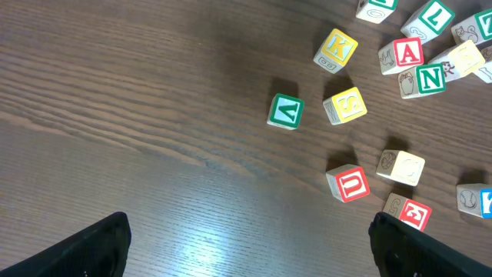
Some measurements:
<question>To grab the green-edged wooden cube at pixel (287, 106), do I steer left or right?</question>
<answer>Right, I think.</answer>
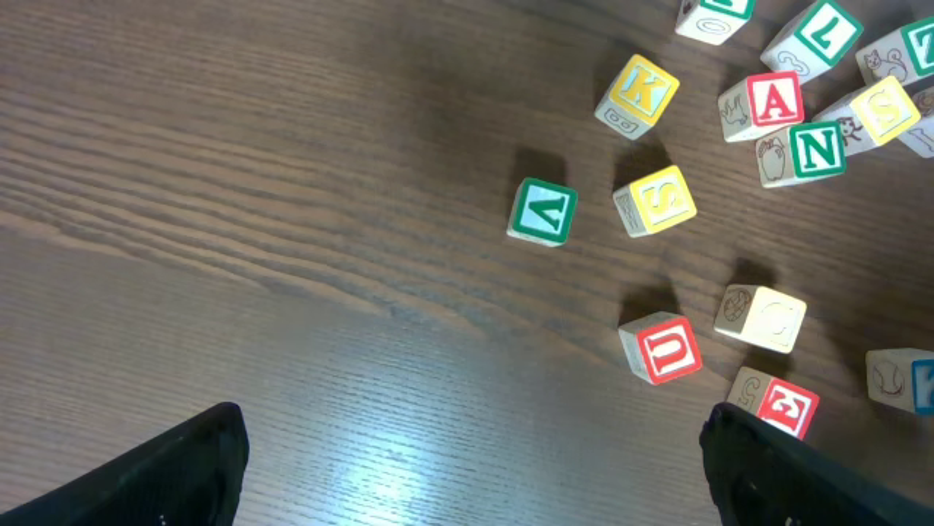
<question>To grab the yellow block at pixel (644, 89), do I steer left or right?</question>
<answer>Right, I think.</answer>
